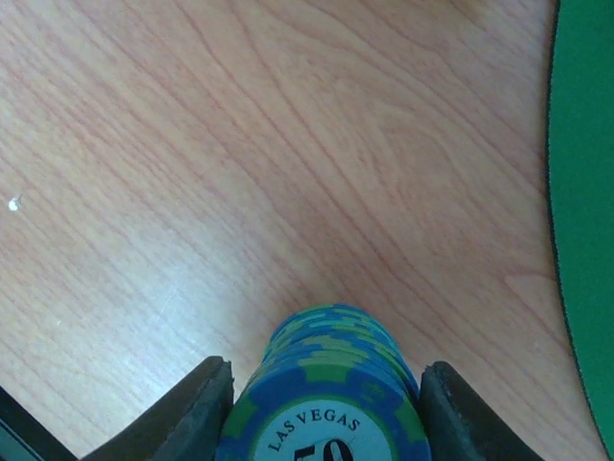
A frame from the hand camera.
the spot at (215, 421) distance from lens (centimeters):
8.0
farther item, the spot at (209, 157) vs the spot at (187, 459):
spot at (209, 157)
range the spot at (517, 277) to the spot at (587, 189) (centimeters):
3.1
